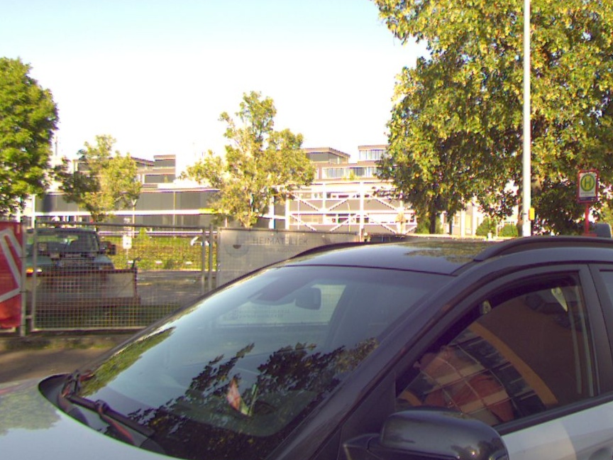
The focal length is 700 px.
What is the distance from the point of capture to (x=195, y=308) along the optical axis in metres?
2.58

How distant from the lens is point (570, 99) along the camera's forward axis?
1514cm

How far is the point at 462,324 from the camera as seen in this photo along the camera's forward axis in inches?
145

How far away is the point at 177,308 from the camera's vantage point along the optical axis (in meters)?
2.83

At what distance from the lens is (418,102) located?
1776cm

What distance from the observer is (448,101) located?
16.0m

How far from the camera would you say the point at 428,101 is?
56.5 feet

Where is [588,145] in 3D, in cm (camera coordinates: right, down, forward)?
(602, -173, 1453)

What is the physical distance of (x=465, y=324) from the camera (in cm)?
368

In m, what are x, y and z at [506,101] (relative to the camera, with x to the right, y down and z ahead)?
(4.84, -2.96, 16.61)

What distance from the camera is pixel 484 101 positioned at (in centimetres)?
1634
